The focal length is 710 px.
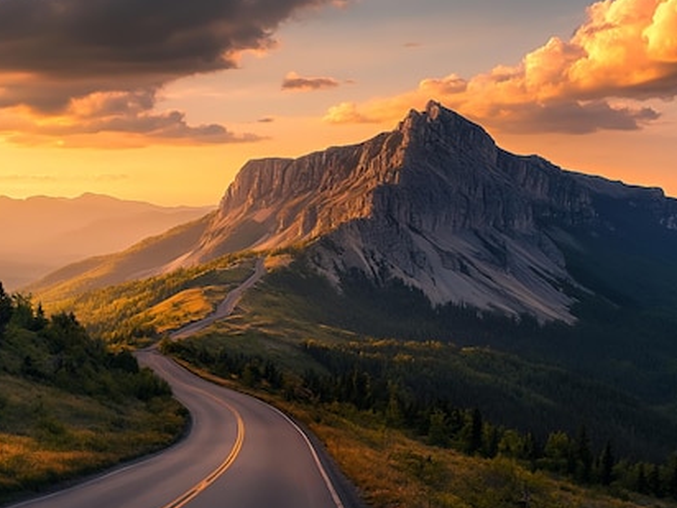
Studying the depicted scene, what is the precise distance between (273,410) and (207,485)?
41.1m

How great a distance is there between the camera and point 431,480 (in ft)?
112

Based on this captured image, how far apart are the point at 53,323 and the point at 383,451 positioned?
4409cm

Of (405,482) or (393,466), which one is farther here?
(393,466)

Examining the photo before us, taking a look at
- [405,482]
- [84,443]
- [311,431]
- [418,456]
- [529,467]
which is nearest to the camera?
[405,482]

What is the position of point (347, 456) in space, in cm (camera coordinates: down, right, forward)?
(1093, 48, 3843)

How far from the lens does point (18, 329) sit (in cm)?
6587

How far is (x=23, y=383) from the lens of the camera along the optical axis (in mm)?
50445

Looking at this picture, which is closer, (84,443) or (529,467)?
(84,443)

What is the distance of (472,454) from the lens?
68478 mm

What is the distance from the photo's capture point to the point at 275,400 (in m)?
78.7

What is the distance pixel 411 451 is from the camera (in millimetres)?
48115

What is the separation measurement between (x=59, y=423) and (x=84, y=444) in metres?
4.44

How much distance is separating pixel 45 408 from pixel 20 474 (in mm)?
18893

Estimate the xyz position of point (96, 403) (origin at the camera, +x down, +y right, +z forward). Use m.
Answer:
(11.43, -18.52, 54.25)

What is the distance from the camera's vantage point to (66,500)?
23.8 metres

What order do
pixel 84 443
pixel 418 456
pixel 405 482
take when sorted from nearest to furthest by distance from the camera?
pixel 405 482 < pixel 84 443 < pixel 418 456

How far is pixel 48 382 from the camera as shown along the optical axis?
5616cm

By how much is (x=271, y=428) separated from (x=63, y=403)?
14824mm

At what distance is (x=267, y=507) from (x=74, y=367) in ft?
138

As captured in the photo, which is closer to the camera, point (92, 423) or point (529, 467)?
point (92, 423)

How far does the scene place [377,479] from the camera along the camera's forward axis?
30.7 metres

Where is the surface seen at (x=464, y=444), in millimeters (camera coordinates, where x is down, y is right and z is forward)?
(19335, 12731, 72165)
